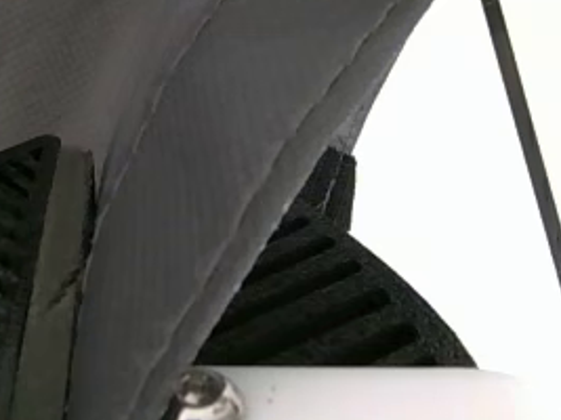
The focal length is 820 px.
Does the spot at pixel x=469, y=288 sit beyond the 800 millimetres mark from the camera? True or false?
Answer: False
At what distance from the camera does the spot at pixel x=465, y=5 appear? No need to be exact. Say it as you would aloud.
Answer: Five hundred thirteen millimetres
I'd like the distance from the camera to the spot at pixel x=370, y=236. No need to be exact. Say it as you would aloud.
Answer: Four hundred sixty-seven millimetres
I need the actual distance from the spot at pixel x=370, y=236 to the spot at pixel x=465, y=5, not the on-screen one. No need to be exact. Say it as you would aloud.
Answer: One hundred sixty-one millimetres
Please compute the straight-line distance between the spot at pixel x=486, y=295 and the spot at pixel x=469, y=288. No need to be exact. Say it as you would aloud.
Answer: Fifteen millimetres
